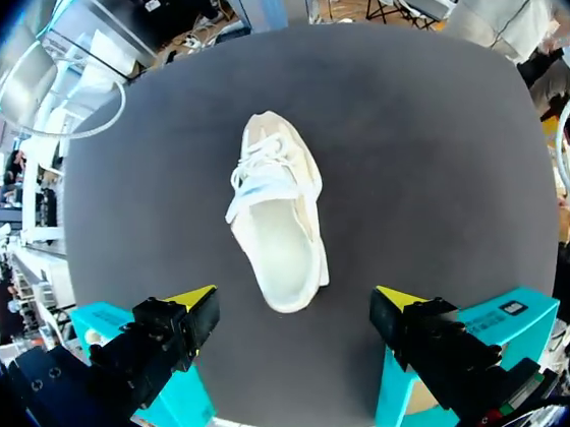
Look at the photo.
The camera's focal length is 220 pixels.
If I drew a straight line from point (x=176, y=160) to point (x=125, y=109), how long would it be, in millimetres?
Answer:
305
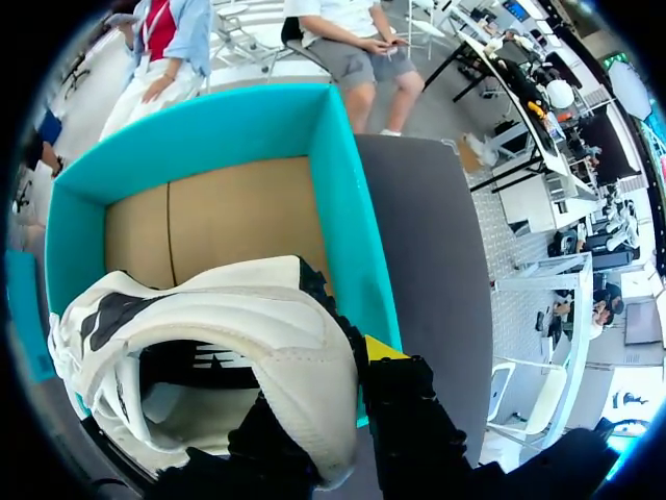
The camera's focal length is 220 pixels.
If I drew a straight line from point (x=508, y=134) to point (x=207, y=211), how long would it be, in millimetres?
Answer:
2173
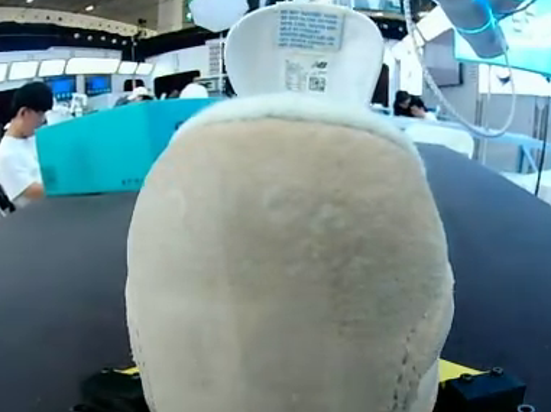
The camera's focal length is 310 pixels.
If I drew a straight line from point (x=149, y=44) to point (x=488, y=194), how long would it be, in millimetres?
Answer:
8228
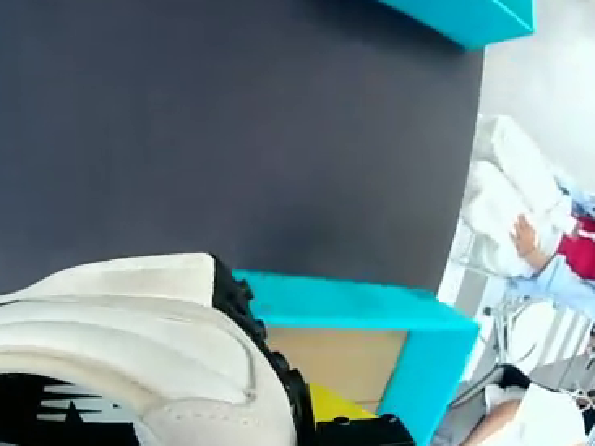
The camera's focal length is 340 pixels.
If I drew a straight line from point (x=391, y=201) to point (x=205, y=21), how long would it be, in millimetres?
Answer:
337
